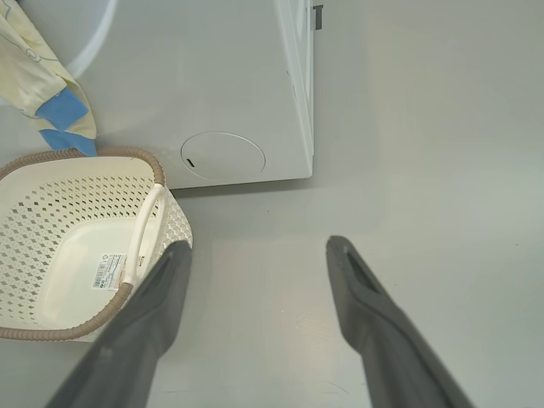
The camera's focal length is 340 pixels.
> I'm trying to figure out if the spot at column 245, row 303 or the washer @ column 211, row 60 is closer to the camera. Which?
The washer @ column 211, row 60.
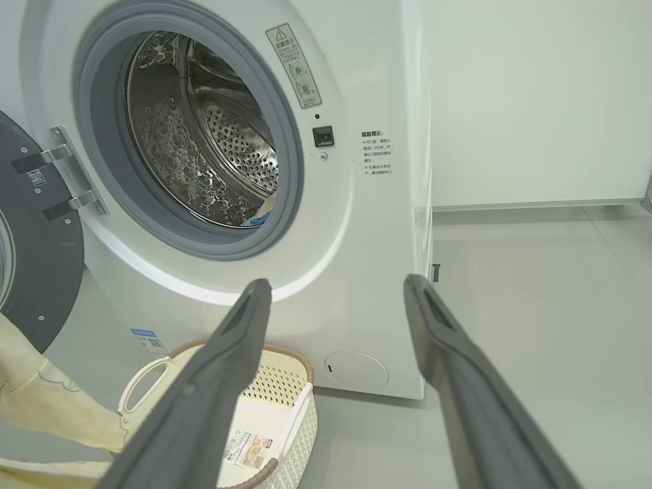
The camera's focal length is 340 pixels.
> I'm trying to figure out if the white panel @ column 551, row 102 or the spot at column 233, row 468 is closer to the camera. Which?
The spot at column 233, row 468.
